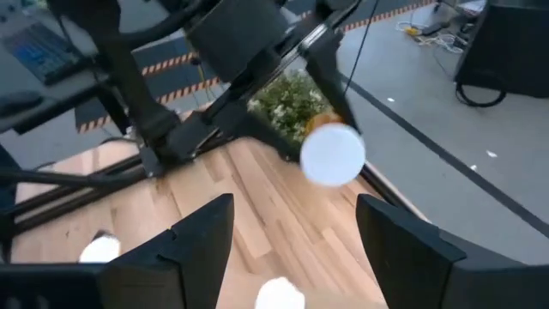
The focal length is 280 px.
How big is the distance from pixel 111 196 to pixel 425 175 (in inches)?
62.56

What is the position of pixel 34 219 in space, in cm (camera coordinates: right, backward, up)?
(-52.0, -60.4, -13.9)

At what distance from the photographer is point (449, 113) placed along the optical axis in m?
1.918

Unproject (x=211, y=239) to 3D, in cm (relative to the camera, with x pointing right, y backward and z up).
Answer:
(-1.7, -7.7, -2.3)

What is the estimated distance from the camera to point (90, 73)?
2.913 feet

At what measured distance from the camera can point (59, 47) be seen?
3.152ft

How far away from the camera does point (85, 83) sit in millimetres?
853

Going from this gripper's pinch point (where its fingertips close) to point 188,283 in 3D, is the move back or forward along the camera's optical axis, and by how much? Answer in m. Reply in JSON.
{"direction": "back", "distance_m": 0.046}

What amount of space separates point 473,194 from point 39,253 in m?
1.836

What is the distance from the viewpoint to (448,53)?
7.853 feet

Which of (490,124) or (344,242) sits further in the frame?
(490,124)

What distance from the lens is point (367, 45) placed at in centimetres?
261.5

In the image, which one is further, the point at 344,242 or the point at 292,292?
the point at 344,242

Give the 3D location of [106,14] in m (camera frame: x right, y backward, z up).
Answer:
(-0.251, -0.419, 0.215)

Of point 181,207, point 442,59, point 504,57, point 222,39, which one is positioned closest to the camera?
point 222,39

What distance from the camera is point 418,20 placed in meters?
2.816

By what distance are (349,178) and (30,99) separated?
971 mm

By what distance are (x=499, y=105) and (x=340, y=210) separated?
2036 millimetres

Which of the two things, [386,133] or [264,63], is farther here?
[386,133]

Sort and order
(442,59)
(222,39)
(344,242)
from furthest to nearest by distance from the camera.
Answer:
(442,59)
(344,242)
(222,39)

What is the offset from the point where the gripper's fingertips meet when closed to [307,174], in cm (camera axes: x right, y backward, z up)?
(1.6, -9.8, 0.4)

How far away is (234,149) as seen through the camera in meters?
0.712

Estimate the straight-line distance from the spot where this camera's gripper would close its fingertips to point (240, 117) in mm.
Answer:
109

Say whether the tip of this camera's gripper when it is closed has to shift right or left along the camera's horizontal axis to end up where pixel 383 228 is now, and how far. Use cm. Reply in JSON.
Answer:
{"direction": "right", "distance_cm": 2.4}

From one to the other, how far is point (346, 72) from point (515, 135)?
1242 mm

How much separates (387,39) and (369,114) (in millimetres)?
1113

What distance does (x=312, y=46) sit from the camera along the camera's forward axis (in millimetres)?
195
